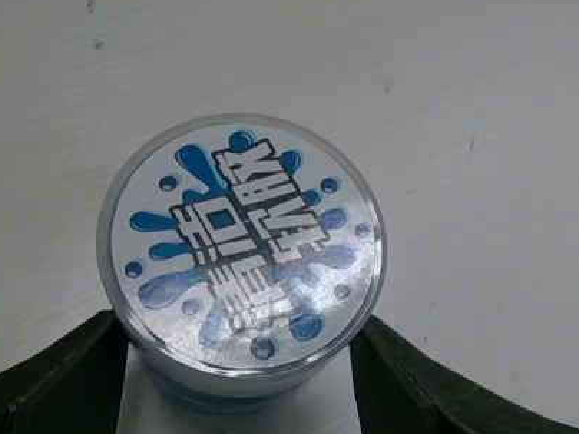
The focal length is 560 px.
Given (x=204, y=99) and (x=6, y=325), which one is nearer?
(x=6, y=325)

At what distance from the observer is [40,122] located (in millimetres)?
201

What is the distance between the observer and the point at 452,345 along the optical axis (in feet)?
0.635

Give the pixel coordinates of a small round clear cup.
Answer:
(242, 249)

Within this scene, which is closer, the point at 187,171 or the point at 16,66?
the point at 187,171

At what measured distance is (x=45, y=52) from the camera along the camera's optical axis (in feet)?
0.702

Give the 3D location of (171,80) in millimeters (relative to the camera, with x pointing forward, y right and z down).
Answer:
(219, -46, -52)

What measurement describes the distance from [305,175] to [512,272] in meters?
0.114

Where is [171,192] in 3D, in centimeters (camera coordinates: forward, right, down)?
(12.6, -2.7, -0.5)

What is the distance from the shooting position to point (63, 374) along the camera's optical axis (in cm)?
9.7

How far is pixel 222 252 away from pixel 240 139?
0.030m

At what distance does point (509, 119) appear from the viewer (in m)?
0.242

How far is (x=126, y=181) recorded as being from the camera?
0.126 metres

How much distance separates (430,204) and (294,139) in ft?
0.314

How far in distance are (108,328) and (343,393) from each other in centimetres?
8.5

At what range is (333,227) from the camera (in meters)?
0.127

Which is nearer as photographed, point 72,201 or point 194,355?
point 194,355

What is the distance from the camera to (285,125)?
0.140 m
